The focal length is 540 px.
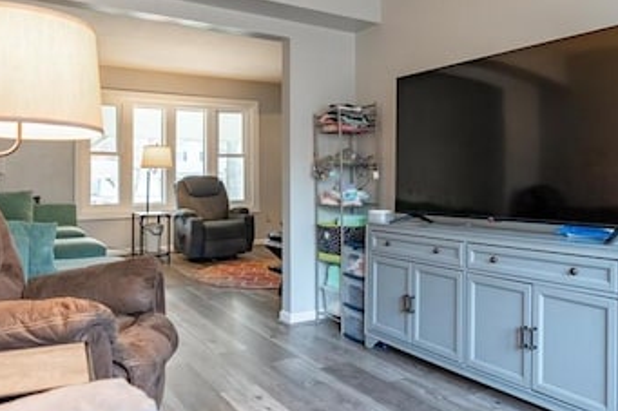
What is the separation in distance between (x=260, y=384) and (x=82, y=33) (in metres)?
2.12

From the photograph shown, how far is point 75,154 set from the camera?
6723 millimetres

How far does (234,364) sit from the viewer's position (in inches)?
124

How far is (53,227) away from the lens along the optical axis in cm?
289

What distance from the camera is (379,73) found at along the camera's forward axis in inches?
156

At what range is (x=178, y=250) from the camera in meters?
7.01

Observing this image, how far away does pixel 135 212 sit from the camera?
706 cm

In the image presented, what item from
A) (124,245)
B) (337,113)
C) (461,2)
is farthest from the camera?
(124,245)

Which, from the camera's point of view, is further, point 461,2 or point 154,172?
point 154,172

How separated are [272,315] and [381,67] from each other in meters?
2.04

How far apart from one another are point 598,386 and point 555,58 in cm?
141

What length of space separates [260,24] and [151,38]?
2.13 meters

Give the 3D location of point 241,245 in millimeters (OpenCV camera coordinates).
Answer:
(-808, 470, 6704)

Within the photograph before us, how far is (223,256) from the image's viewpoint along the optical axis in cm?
664

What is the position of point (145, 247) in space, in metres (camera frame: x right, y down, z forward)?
(-2.10, 0.52, 7.15)

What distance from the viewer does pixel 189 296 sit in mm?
4836

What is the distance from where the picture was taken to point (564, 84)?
7.80 feet

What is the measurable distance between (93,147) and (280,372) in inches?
193

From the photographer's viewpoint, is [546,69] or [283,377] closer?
[546,69]

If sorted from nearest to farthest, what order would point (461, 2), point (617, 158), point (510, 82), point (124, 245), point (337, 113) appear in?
point (617, 158) → point (510, 82) → point (461, 2) → point (337, 113) → point (124, 245)

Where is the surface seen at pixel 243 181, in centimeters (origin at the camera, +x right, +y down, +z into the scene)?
(-96, -37, 807)

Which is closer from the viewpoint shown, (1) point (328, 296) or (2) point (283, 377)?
(2) point (283, 377)

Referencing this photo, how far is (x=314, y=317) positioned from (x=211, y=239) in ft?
8.57
